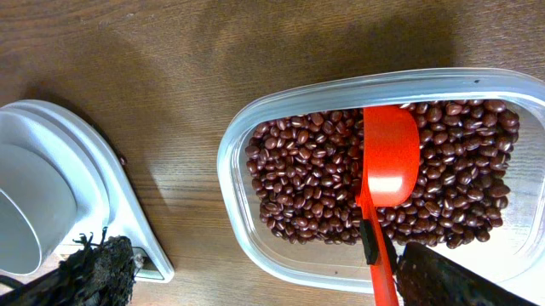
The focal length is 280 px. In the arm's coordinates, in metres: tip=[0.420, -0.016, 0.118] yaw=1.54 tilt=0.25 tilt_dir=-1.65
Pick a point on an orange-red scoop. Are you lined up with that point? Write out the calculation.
Orange-red scoop: pixel (390, 131)
Where the gripper would land: (303, 161)
Gap right in the picture ≈ 0.042 m
Gap up in the picture ≈ 0.026 m
Picture right, in the arm's axes = (cos(yaw), sin(yaw)) = (cos(1.54), sin(1.54)) = (0.031, 1.000)
Picture up, in the arm's axes = (-sin(yaw), cos(yaw)) = (-1.000, 0.031)
Move = gap right × picture right + gap up × picture up = 0.042 × (0.031, 1.000) + 0.026 × (-1.000, 0.031) = (-0.025, 0.043) m
Goal = tip + move = (0.420, -0.016) + (-0.025, 0.043) = (0.395, 0.027) m
Distance to move = √((-0.025)² + 0.043²) = 0.050 m
Lined up (within 0.02 m)? 0.050 ≥ 0.02, so no
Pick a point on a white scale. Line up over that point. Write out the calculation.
White scale: pixel (43, 127)
Where the gripper would land: (303, 161)
Gap right in the picture ≈ -0.218 m
Gap up in the picture ≈ -0.002 m
Picture right, in the arm's axes = (cos(yaw), sin(yaw)) = (cos(1.54), sin(1.54)) = (0.031, 1.000)
Picture up, in the arm's axes = (-sin(yaw), cos(yaw)) = (-1.000, 0.031)
Move = gap right × picture right + gap up × picture up = -0.218 × (0.031, 1.000) + (-0.002) × (-1.000, 0.031) = (-0.005, -0.218) m
Goal = tip + move = (0.420, -0.016) + (-0.005, -0.218) = (0.415, -0.234) m
Distance to move = √((-0.005)² + (-0.218)²) = 0.218 m
Lined up before the move (within 0.02 m)? 0.218 ≥ 0.02, so no
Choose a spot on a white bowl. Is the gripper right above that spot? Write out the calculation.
White bowl: pixel (38, 208)
Where the gripper would land: (303, 161)
Gap right in the picture ≈ -0.200 m
Gap up in the picture ≈ -0.055 m
Picture right, in the arm's axes = (cos(yaw), sin(yaw)) = (cos(1.54), sin(1.54)) = (0.031, 1.000)
Picture up, in the arm's axes = (-sin(yaw), cos(yaw)) = (-1.000, 0.031)
Move = gap right × picture right + gap up × picture up = -0.200 × (0.031, 1.000) + (-0.055) × (-1.000, 0.031) = (0.049, -0.202) m
Goal = tip + move = (0.420, -0.016) + (0.049, -0.202) = (0.469, -0.218) m
Distance to move = √(0.049² + (-0.202)²) = 0.208 m
Lined up (within 0.02 m)? 0.208 ≥ 0.02, so no
